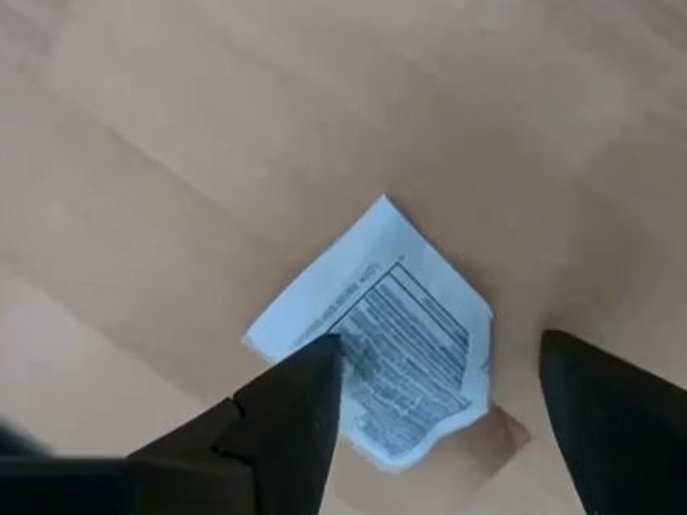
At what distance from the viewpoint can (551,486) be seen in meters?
0.116

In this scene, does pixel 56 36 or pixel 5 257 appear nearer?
pixel 56 36

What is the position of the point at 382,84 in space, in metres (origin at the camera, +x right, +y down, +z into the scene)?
(0.008, -0.032, 0.097)

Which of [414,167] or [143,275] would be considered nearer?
[414,167]

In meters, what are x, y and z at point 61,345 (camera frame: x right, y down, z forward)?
(-0.071, 0.023, 0.137)

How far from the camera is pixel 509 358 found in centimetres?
10.8

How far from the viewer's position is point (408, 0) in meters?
0.091

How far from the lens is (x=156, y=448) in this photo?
6.2 centimetres

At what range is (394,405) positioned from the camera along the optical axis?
0.117m

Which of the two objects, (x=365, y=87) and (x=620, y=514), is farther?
(x=365, y=87)

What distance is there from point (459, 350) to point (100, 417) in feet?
0.322

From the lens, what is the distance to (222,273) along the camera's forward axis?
0.388 feet

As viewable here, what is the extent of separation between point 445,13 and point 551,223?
4.3cm

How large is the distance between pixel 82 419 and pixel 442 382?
0.098 meters

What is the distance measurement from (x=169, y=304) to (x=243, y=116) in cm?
4.8

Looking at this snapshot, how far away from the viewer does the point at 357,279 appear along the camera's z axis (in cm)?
11.0

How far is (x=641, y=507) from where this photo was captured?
6.7 cm

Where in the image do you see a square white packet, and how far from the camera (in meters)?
(379, 332), 0.112 meters
